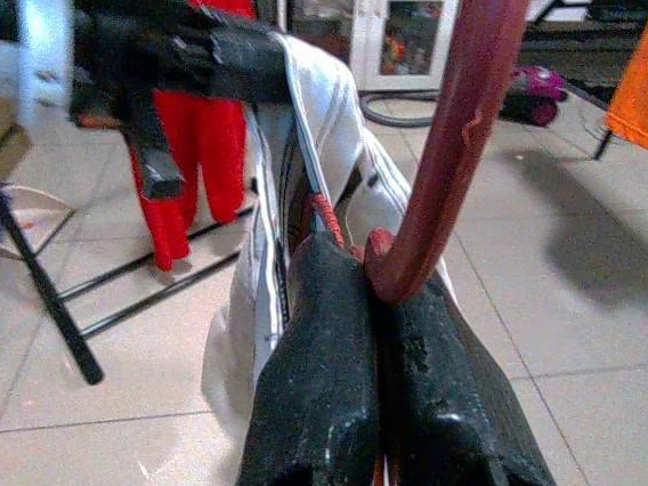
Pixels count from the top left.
the surface at (x=54, y=361) depth (from camera): 105.1 cm
the surface at (x=600, y=379) depth (from camera): 98.0 cm
distance camera to the surface at (x=404, y=324): 6.5 cm
